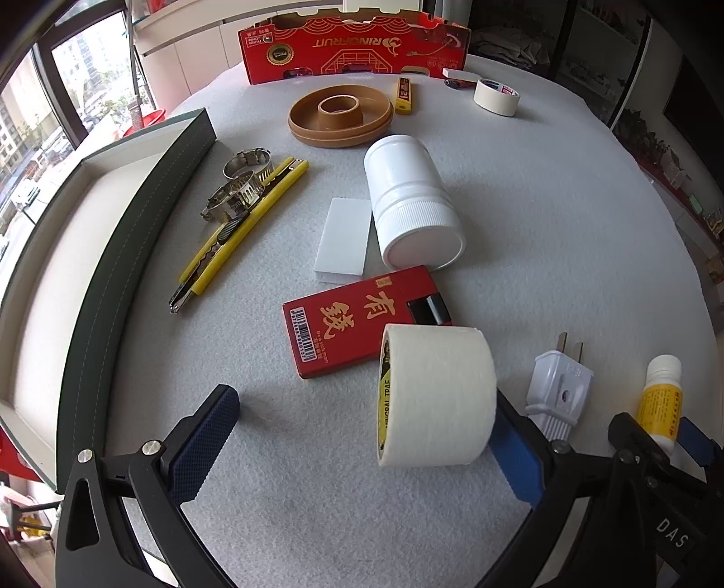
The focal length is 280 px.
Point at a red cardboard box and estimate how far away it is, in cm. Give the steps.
Location: (335, 327)
Endpoints: (290, 341), (441, 298)
Span in pixels = √((441 − 290)² + (341 − 298)²) = 157 px
Actual span ≈ 6.7 cm
Distance from the camera = focal length × actual span / span in pixels = 280 × 6.7 / 157 = 11.9 cm
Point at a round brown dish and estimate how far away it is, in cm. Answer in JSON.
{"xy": [320, 121], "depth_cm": 18.2}
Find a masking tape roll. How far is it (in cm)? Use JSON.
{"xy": [438, 395], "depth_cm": 7.1}
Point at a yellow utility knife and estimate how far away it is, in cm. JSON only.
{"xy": [217, 249], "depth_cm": 13.6}
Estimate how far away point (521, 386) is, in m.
0.111
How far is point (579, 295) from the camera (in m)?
0.131
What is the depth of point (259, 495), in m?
0.093
